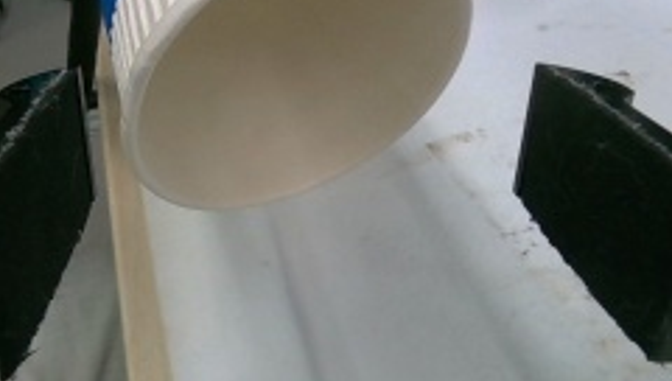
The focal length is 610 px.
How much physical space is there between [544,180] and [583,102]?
0.018m

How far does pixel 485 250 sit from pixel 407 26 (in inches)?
6.19

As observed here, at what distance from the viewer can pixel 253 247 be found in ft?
0.857

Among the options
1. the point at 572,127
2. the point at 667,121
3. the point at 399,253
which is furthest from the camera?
the point at 667,121

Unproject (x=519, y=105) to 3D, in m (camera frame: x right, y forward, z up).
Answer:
(0.093, 0.324, 0.045)

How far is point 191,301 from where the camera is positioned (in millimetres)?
242

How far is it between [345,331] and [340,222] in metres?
0.055

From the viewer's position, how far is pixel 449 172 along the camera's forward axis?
290 millimetres

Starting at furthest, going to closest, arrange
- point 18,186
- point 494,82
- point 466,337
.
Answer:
point 494,82 → point 466,337 → point 18,186

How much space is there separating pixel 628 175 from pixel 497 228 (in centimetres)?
17.6

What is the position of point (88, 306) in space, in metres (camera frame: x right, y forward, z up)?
(-0.142, 0.341, -0.067)

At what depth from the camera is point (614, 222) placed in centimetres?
9.5

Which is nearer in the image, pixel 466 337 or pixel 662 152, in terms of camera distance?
pixel 662 152

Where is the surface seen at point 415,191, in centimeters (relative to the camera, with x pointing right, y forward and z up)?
(3.5, 28.1, 0.0)

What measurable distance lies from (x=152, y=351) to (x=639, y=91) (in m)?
0.269

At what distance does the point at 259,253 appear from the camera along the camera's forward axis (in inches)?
10.18

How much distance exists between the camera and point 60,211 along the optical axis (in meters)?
0.092

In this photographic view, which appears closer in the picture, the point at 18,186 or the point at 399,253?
the point at 18,186

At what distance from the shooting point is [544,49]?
0.362 metres

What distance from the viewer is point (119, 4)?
102 mm

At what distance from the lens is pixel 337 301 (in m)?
0.240

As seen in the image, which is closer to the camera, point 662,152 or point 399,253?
point 662,152

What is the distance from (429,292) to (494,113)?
0.119 meters
